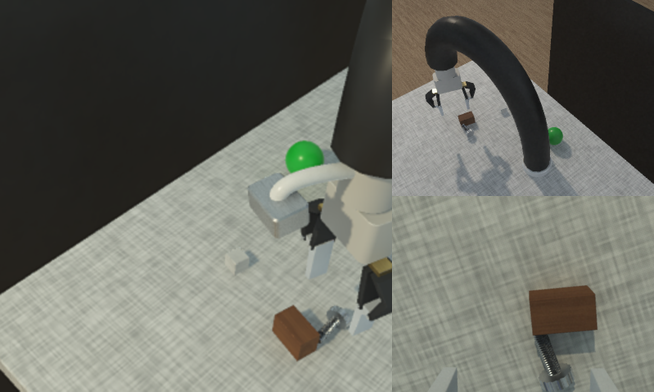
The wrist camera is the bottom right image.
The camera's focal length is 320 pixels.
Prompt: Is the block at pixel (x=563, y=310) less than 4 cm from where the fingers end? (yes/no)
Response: No

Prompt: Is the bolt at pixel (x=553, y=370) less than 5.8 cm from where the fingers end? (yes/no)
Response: No

